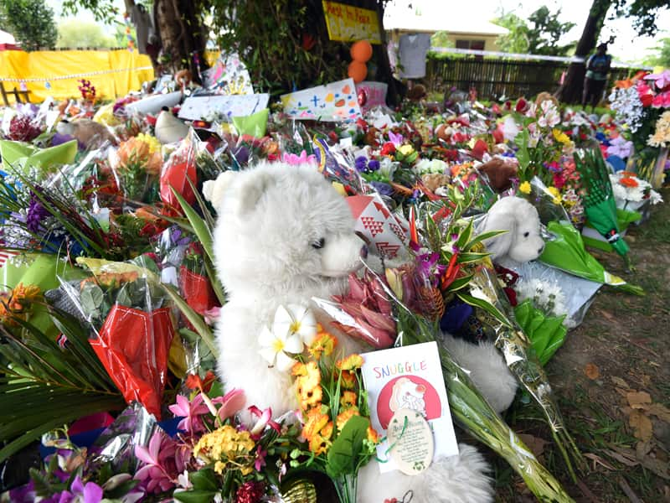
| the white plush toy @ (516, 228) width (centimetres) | 20.0 |
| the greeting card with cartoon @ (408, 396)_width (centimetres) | 13.8 |
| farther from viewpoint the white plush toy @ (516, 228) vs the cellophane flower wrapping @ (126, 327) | white plush toy |
